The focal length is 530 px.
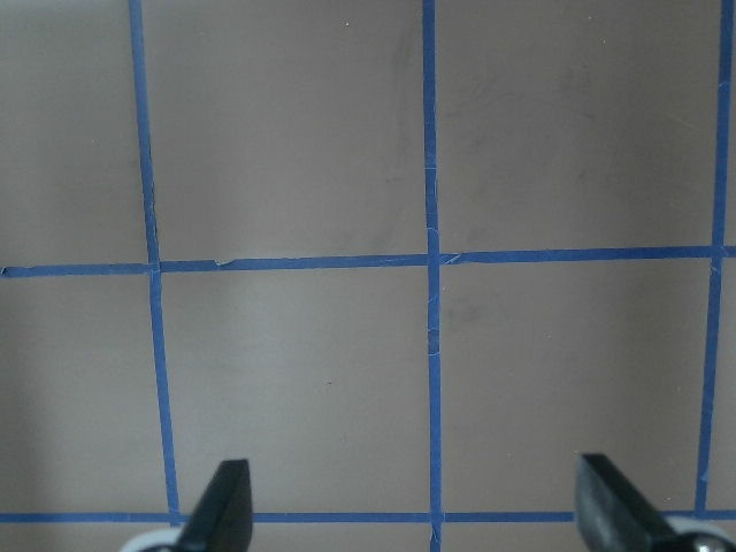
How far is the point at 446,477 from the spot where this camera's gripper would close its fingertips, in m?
0.353

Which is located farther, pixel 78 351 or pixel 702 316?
pixel 78 351

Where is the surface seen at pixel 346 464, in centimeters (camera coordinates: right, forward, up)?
(-2.2, 48.8, -17.2)

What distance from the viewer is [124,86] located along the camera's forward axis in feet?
1.479

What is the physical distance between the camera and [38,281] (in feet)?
1.574

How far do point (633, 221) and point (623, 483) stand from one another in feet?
1.207

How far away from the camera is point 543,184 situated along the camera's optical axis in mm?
444

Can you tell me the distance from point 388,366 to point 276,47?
285mm

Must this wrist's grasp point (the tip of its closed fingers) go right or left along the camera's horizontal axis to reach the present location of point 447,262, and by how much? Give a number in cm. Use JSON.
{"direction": "right", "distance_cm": 5.4}

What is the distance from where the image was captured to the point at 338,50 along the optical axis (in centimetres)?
43.7

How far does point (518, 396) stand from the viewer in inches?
18.54

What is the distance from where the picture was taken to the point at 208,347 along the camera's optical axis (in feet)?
1.575

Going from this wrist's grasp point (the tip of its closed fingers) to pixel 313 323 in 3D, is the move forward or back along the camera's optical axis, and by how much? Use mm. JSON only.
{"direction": "forward", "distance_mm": 311}

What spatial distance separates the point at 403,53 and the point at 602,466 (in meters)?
0.379

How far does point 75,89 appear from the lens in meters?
0.453

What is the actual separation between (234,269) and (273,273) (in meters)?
0.035

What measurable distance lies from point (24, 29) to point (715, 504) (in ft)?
2.398

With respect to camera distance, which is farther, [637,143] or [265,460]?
[265,460]

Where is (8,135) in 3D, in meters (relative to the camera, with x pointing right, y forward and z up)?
(-0.315, 0.462, 0.123)

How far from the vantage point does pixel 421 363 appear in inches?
18.56

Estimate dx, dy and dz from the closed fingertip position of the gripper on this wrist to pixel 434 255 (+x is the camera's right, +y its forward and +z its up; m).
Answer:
(0.043, 0.297, 0.075)

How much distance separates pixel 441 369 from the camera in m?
0.471

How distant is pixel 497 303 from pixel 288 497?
262 mm

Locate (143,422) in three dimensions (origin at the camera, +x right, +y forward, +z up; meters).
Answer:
(-0.210, 0.494, -0.135)
